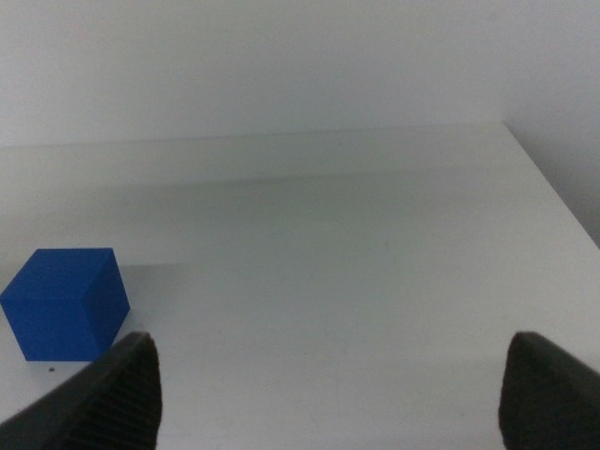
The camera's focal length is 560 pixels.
* **the spot at pixel (x=241, y=221) observed depth:** 47.6 centimetres.
* **the spot at pixel (x=320, y=264) observed depth:** 41.6 centimetres.
* **the spot at pixel (x=589, y=128) observed depth:** 63.2 centimetres.
* **the spot at pixel (x=573, y=145) observed depth:** 64.3 centimetres.
